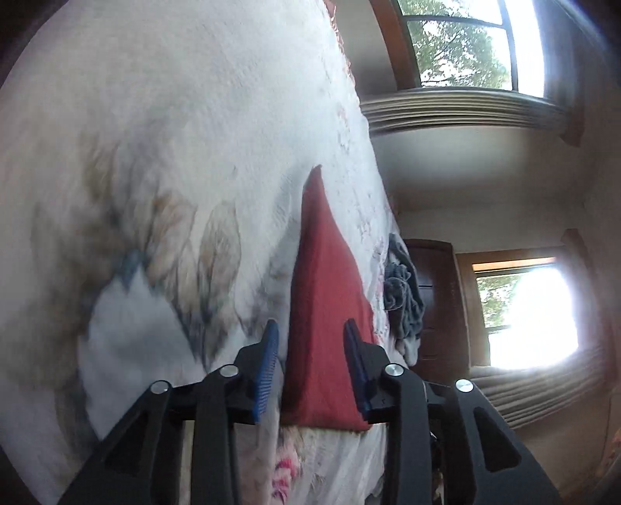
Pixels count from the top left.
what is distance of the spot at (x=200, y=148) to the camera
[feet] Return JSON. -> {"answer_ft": 0.3}
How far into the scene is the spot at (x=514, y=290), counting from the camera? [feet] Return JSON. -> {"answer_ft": 4.9}
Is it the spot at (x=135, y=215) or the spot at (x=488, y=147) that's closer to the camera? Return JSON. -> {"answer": "spot at (x=135, y=215)"}
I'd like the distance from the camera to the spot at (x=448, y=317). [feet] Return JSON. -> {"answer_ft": 4.7}
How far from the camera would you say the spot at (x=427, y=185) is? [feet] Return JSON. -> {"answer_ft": 6.2}
